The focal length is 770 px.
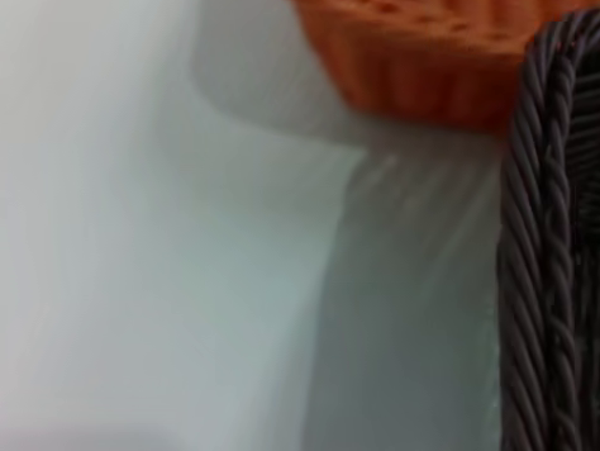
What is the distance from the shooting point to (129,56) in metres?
0.38

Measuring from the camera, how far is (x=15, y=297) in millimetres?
294

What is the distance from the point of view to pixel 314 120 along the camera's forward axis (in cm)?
35.6

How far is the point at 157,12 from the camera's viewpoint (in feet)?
1.29

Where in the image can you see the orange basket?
(458, 14)

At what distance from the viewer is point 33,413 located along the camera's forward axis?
0.27 m

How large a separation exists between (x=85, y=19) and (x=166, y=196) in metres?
0.12

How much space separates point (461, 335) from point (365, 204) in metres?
0.07

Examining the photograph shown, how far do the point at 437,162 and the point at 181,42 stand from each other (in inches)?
5.54

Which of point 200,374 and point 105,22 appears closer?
point 200,374

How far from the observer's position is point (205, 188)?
0.33 m

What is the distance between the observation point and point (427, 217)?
1.080 ft

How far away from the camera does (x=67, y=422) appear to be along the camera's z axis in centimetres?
27.1

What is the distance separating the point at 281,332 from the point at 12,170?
0.14m

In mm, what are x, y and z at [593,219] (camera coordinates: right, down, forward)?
(118, -2, 310)

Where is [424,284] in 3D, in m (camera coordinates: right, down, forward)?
(0.050, 0.024, 0.311)

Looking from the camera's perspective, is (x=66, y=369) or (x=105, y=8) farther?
(x=105, y=8)
